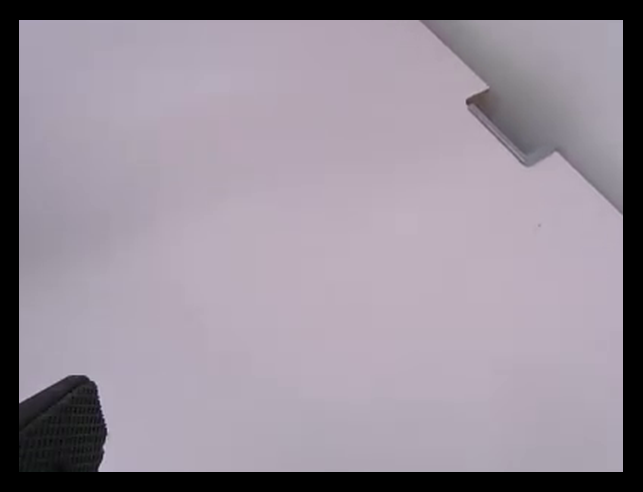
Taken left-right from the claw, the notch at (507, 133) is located 9.4 centimeters right.
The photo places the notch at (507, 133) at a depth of 41.5 centimeters.
